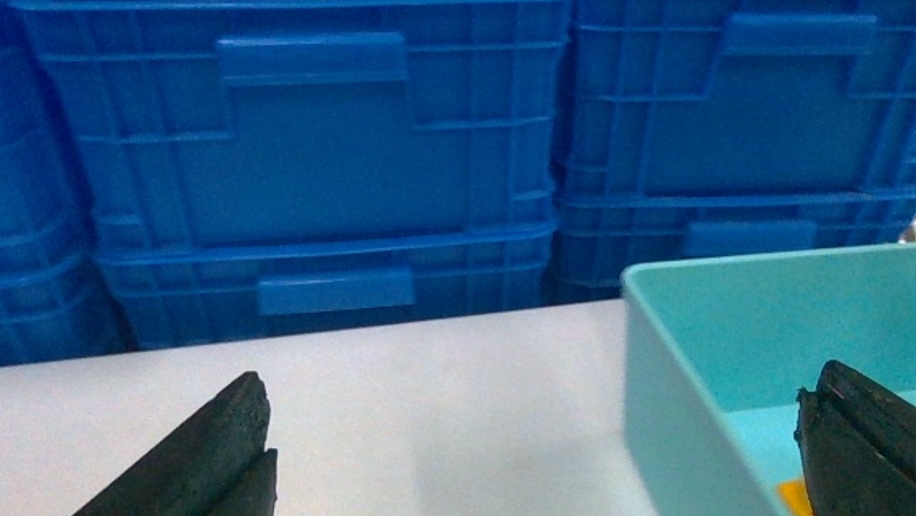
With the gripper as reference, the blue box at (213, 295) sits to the left.
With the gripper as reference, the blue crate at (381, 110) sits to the left.
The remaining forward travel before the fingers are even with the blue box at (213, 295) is 29.8 cm.
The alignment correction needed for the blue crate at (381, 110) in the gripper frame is 6.9 cm left and 5.9 cm down.
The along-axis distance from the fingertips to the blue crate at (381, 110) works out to 31.7 cm.
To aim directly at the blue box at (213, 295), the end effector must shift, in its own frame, down.
